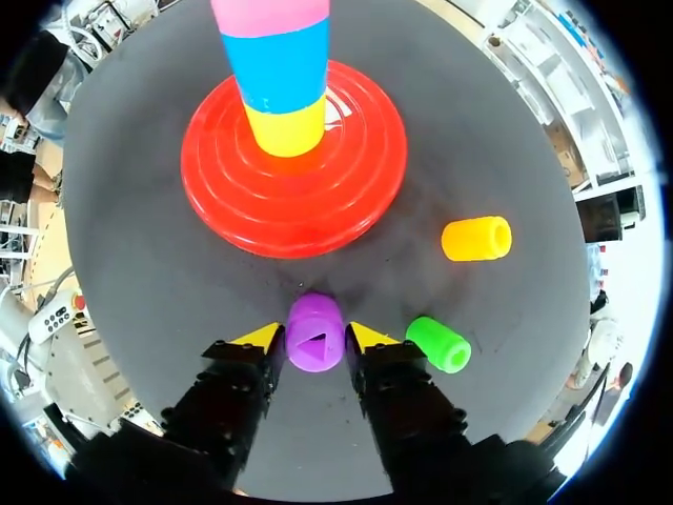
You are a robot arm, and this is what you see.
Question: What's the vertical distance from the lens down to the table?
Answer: It's 15.7 centimeters up.

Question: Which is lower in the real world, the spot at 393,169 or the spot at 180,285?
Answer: The spot at 180,285 is lower.

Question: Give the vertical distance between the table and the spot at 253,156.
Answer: It's 2.4 centimeters up.

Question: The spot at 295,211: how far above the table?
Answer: Its height is 2.3 centimeters.

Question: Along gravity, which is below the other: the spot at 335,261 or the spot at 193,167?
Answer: The spot at 335,261 is lower.

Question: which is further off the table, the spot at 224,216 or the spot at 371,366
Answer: It's the spot at 371,366.

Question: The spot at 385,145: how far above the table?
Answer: It's 2.3 centimeters up.

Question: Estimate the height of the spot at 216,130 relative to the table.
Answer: Its height is 2.3 centimeters.

